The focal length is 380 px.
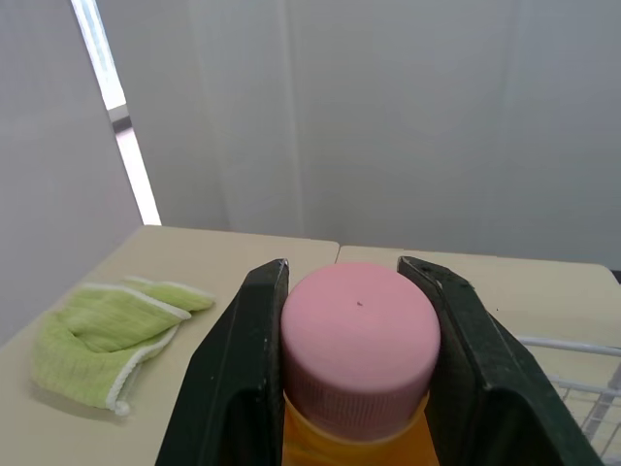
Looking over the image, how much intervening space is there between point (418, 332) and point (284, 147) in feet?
2.737

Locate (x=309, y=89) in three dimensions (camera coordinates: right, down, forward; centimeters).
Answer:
(-0.8, -29.8, 77.7)

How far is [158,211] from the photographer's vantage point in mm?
846

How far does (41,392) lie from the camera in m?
0.430

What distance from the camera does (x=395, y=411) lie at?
0.067m

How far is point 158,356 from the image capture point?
456 mm

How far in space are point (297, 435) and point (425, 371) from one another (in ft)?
0.096

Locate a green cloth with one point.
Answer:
[108, 335]

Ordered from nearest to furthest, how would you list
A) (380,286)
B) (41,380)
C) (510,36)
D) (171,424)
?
1. (171,424)
2. (380,286)
3. (41,380)
4. (510,36)

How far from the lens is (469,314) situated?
69 millimetres

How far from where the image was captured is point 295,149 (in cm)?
87.6

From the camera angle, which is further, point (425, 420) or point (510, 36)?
point (510, 36)

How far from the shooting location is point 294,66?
75.9 centimetres

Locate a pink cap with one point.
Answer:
(359, 341)

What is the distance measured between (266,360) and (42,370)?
434 millimetres

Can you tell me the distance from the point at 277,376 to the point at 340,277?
2.4 cm

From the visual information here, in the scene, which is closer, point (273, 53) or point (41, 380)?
point (41, 380)

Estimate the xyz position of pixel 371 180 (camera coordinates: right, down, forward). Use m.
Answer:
(0.128, -0.122, 0.842)

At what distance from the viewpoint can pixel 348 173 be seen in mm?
843
